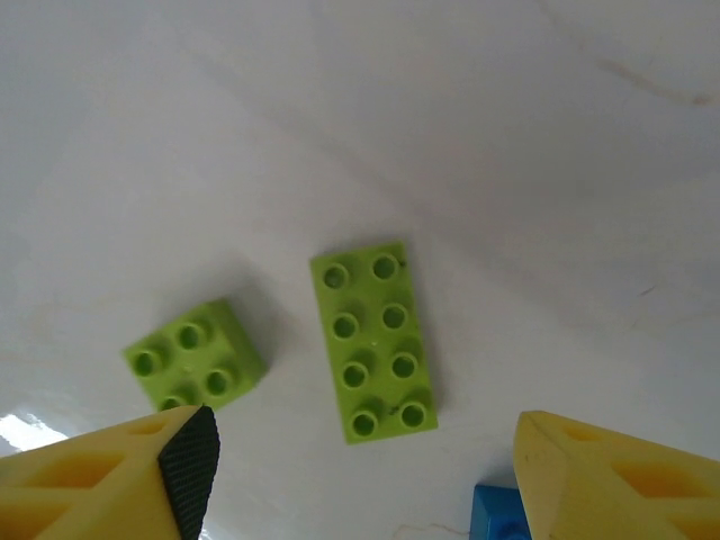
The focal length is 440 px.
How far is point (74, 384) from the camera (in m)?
0.16
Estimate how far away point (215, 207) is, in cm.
15.3
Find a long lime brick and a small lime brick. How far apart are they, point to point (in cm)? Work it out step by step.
Long lime brick: pixel (374, 341), depth ≈ 14.4 cm
Small lime brick: pixel (194, 366), depth ≈ 13.7 cm
Offset in the image plane ≈ 5.6 cm
Depth offset = 14.4 - 13.7 = 0.7 cm
Straight-line distance = √(offset in the image plane² + depth offset²) = √(5.6² + 0.7²) = 5.6 cm
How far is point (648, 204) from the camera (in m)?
0.15
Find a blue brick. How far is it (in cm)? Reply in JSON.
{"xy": [506, 515], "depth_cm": 13.9}
